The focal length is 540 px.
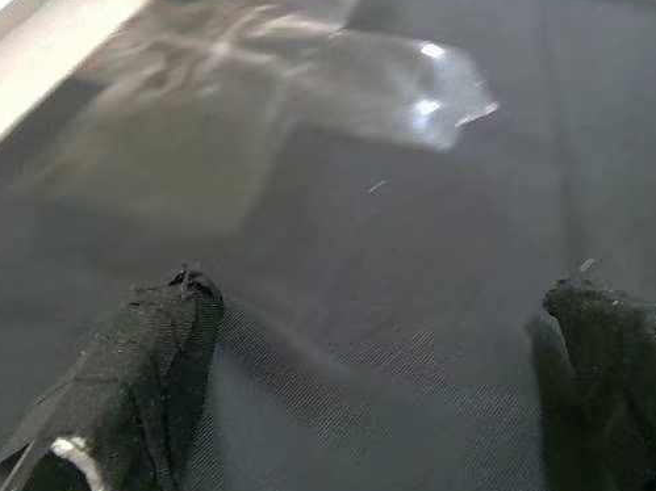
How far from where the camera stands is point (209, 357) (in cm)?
8.9

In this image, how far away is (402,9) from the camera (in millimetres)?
225

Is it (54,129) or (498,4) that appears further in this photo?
(498,4)

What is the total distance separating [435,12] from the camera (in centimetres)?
22.3

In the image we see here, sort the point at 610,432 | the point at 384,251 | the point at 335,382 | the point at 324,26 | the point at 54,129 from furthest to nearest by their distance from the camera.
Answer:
the point at 324,26 > the point at 54,129 > the point at 384,251 > the point at 335,382 > the point at 610,432

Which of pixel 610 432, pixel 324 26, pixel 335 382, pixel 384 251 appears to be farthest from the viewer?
pixel 324 26

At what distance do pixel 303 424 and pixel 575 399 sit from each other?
0.06 m

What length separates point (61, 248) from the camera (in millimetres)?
132

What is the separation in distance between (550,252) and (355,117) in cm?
7.6

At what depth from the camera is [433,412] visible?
10.3 centimetres

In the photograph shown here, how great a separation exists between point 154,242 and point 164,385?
68 millimetres

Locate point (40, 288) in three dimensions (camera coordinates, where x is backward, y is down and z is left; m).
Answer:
(-0.123, 0.010, 0.066)

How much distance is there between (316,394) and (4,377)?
0.06m

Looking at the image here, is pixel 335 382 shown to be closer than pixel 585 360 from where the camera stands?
No

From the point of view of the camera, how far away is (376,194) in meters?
0.15

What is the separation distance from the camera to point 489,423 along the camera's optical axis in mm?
101

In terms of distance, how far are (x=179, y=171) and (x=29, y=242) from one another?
0.138 feet

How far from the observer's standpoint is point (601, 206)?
0.14 meters

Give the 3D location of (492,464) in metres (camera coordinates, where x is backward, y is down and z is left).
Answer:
(-0.096, 0.040, -0.030)

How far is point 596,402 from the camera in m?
0.08

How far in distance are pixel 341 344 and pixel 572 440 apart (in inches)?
1.92

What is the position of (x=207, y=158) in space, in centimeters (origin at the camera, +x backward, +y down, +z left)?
(-15.7, -2.6, 3.6)

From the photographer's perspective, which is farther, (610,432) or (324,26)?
(324,26)
